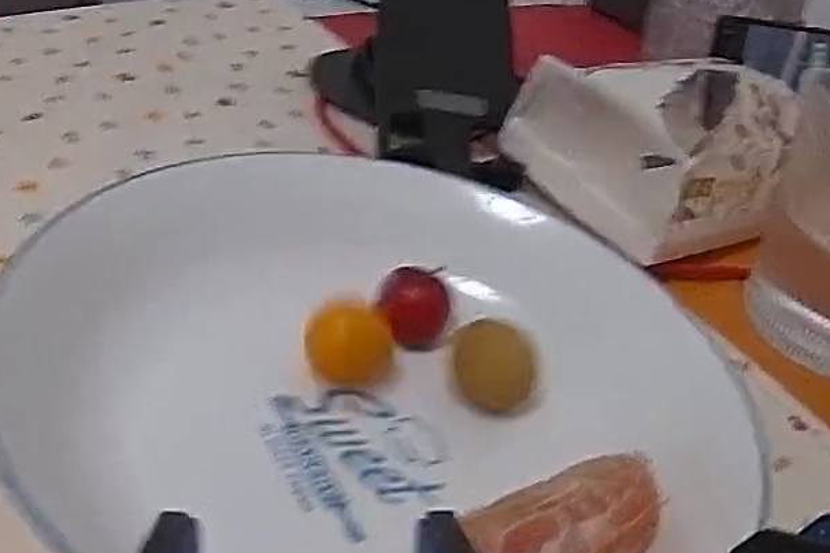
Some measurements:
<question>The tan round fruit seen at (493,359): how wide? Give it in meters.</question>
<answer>0.025 meters</answer>
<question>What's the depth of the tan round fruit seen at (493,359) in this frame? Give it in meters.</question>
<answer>0.286 meters</answer>
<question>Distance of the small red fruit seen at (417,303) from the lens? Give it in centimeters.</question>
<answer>30.6 centimeters</answer>
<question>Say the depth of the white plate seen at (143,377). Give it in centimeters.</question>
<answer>27.9 centimeters</answer>
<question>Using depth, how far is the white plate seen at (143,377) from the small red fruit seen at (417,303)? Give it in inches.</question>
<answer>3.3 inches</answer>
